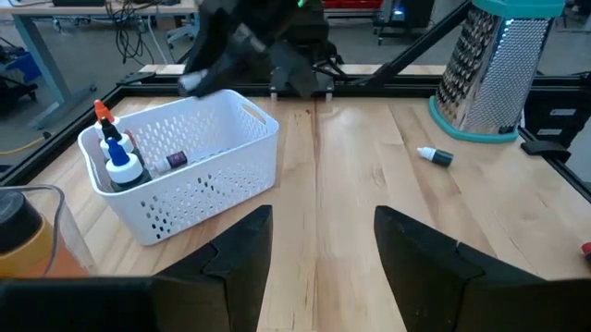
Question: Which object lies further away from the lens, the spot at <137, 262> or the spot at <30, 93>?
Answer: The spot at <30, 93>

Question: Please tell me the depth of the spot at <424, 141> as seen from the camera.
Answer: ~18.4 inches

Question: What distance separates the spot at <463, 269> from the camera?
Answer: ~2.4 inches

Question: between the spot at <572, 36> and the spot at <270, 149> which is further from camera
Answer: The spot at <572, 36>

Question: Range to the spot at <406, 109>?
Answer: ~21.6 inches

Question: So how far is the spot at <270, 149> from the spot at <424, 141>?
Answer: ~10.5 inches

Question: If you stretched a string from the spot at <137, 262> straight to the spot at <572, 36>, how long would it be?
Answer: ~184.0 inches

